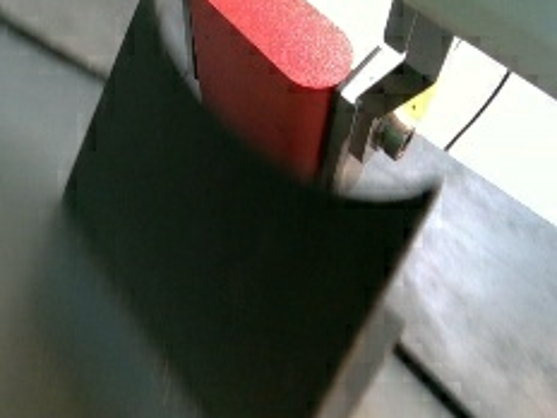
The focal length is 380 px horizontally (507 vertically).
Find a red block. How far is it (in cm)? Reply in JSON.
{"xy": [270, 66], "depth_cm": 14.7}
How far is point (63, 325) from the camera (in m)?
0.102
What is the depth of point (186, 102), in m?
0.128
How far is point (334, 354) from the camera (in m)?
0.092
